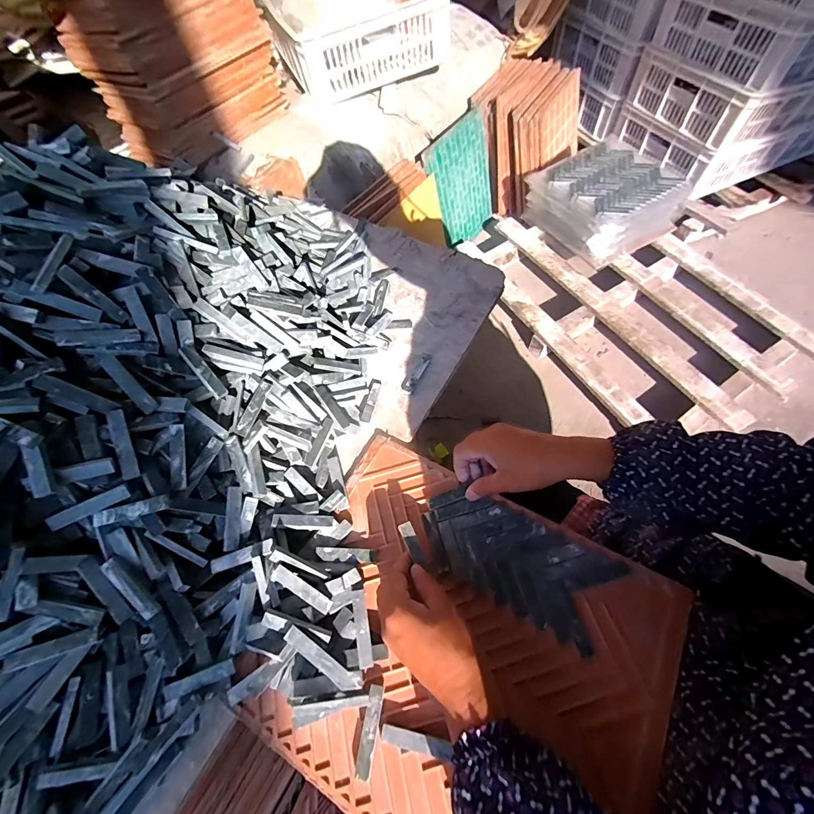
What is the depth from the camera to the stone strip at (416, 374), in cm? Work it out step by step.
Edge pixels: (428, 354), (405, 391)
Real span across the line of sight ≈ 5.9 cm
Span in pixels = √((428 - 405)² + (391 - 354)²) = 44 px
Focal length ≈ 370 px
Distance from the camera = focal length · real span / span in pixels = 370 · 5.9 / 44 = 49.6 cm
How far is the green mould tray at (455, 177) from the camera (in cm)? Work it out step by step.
Edge pixels: (445, 130), (478, 235)
Real span across the line of sight ≈ 33.0 cm
Span in pixels = √((478 - 445)² + (235 - 130)²) = 110 px
Distance from the camera = focal length · real span / span in pixels = 370 · 33.0 / 110 = 111.0 cm
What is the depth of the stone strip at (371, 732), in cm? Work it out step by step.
Edge pixels: (378, 684), (361, 780)
Real span across the line of sight ≈ 8.4 cm
Span in pixels = √((378 - 361)² + (780 - 684)²) = 97 px
Distance from the camera = focal length · real span / span in pixels = 370 · 8.4 / 97 = 32.0 cm
